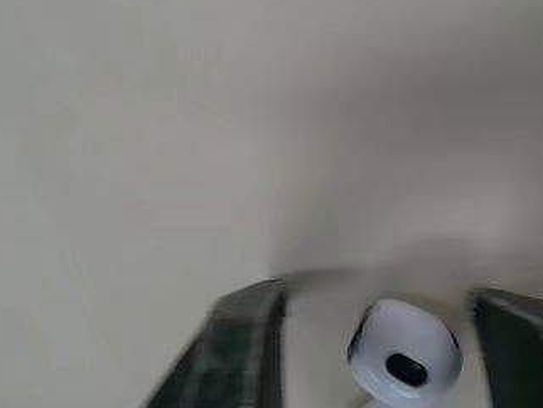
- 80 millimetres: is the loose earbud at (x=400, y=368) farther than that from the camera? Yes or no?
- yes
- 58 millimetres: is the surface at (x=213, y=270) farther than that from the camera? Yes or no?
- yes
- 51 millimetres: is the surface at (x=356, y=44) farther than that from the camera? Yes or no?
- yes
- 260 millimetres: is the surface at (x=43, y=152) farther than that from the camera? Yes or no?
- no
- 60 millimetres: is the surface at (x=321, y=262) farther than that from the camera? Yes or no?
- yes
- 40 millimetres: is the surface at (x=488, y=107) farther than that from the camera? Yes or no?
- yes
- Can you tell how far the surface at (x=262, y=108) is from the camera? A rough figure will do. Write numbers in words.
- one hundred millimetres
